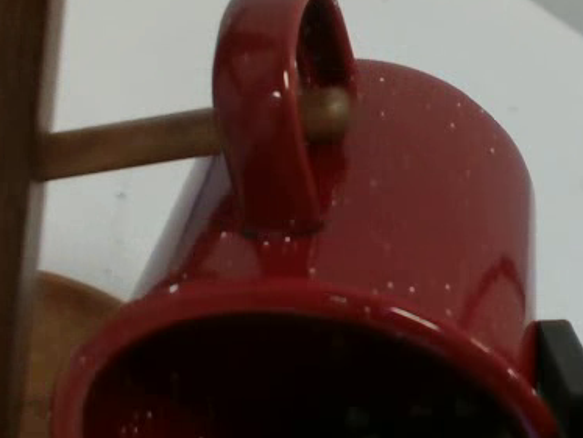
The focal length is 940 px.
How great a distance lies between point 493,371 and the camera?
14.2 cm

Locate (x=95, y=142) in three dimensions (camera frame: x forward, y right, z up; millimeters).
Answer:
(190, -38, 15)

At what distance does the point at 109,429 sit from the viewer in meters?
0.179

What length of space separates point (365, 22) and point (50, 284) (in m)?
0.276

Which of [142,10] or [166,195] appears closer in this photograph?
[166,195]

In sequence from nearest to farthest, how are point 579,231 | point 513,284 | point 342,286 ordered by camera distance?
point 342,286 < point 513,284 < point 579,231

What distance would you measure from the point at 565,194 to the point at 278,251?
36.2cm

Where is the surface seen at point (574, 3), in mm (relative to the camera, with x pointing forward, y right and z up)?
(1024, 308, 235)

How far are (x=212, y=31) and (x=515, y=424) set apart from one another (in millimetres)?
375

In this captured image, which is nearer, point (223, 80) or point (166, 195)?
point (223, 80)

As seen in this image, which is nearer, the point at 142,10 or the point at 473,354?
the point at 473,354

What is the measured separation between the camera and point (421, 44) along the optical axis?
54.0 cm

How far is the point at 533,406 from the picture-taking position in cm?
14.6

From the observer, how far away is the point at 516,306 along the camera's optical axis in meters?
0.164

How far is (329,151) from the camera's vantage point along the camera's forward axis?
0.173m

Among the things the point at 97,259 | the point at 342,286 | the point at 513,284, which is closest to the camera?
the point at 342,286

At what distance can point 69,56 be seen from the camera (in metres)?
0.446

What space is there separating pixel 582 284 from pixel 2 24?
332 millimetres

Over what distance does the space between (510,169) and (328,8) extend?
5.4 cm

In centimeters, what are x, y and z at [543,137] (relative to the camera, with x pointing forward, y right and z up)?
(50.8, 13.7, 4.4)

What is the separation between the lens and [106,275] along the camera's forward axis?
361mm

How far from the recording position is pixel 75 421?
0.162 meters

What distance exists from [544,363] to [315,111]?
0.063 meters
